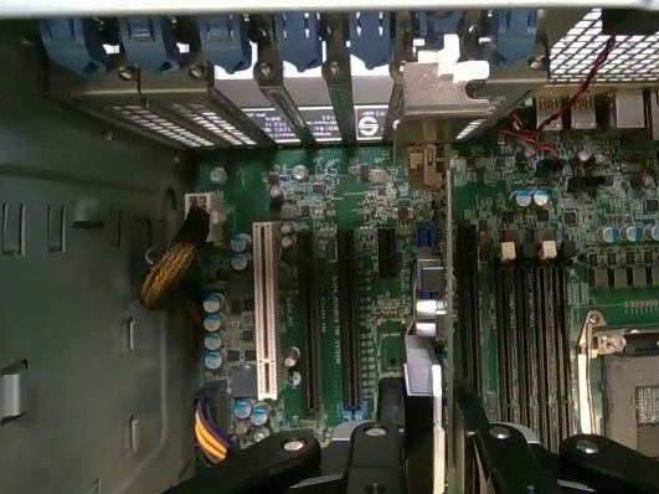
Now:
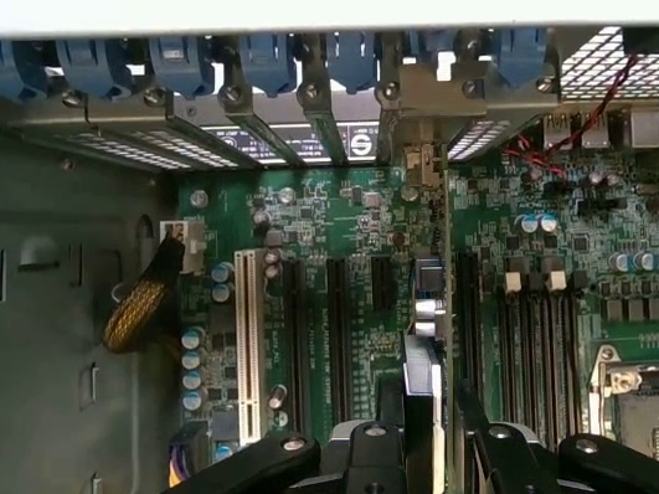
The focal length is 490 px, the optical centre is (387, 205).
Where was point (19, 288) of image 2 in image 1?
[73, 242]
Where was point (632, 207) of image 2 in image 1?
[617, 185]
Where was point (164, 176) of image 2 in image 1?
[187, 154]
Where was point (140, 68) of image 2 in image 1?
[186, 47]
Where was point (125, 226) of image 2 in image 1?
[155, 197]
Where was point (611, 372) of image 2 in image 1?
[597, 335]
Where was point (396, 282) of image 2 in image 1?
[400, 252]
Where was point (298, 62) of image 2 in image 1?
[323, 42]
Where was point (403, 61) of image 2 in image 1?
[413, 42]
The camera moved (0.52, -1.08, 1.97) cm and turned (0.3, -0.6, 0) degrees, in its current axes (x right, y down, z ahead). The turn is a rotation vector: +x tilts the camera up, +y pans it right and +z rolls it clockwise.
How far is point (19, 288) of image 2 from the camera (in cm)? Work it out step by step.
Match in image 1: (73, 242)
Lens distortion: small
Corrected for the turn = (73, 242) rotated by (-0.3, 0.6, 0) degrees = (80, 244)
Parallax in x = 80 - 19 = 61 px
Pixels from centre = 80 - 387 = -307 px
Depth = (focal length * move right - pixels from centre * move ahead) / parallax = (490 * 0.52 - (-307) * 1.97) / 61 = (254.8 - (-604.79)) / 61 = 859.59 / 61 = 14.1 cm
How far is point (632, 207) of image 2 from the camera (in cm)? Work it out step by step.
Match in image 1: (617, 185)
Lens distortion: small
Corrected for the turn = (617, 185) rotated by (-0.3, 0.6, 0) degrees = (623, 187)
Parallax in y = 187 - 207 = -20 px
Pixels from centre = 187 - 205 = -18 px
Depth = (focal length * move down - pixels from centre * move ahead) / parallax = (490 * (-1.08) - (-18) * 1.97) / (-20) = (-529.2 - (-35.46)) / (-20) = -493.74 / (-20) = 24.7 cm
